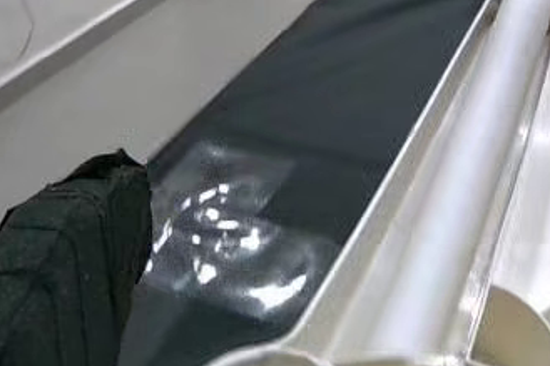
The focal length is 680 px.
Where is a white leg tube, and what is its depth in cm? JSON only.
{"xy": [450, 219], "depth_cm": 26.1}
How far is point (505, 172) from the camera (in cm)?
29.5
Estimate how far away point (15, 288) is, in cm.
6.9
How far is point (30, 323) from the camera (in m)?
0.067
